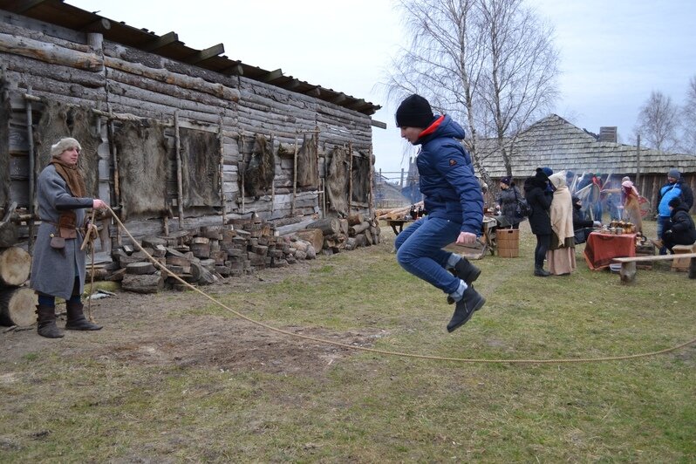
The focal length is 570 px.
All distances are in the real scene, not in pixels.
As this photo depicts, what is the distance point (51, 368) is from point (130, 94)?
5725 millimetres

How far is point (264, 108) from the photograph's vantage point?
13.2m

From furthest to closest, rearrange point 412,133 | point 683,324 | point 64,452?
point 683,324
point 412,133
point 64,452

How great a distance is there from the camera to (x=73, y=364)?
4996 millimetres

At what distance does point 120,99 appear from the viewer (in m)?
9.16

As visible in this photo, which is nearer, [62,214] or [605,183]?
[62,214]

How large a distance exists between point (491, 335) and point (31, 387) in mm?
4443

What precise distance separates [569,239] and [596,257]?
1.24m

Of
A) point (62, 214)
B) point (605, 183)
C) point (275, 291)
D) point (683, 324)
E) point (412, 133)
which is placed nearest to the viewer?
point (412, 133)

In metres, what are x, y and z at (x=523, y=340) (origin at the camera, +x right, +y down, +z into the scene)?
(1.87, 1.16, 6.07)

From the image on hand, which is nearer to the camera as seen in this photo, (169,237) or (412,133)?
(412,133)

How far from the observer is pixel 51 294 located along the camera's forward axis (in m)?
5.69

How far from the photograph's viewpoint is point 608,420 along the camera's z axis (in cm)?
395

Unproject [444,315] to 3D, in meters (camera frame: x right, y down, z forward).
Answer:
(1.25, 1.08, 7.37)

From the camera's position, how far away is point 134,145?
9.15m

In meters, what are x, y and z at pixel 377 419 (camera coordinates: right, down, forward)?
(0.20, 1.28, 3.89)

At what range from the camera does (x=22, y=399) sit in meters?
4.19

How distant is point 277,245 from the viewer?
12.2 meters

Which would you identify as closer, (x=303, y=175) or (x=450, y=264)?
(x=450, y=264)

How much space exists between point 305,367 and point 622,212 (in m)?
16.9

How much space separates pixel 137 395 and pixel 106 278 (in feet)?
16.1

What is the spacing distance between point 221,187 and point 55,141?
13.2 feet

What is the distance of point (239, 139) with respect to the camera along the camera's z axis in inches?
477
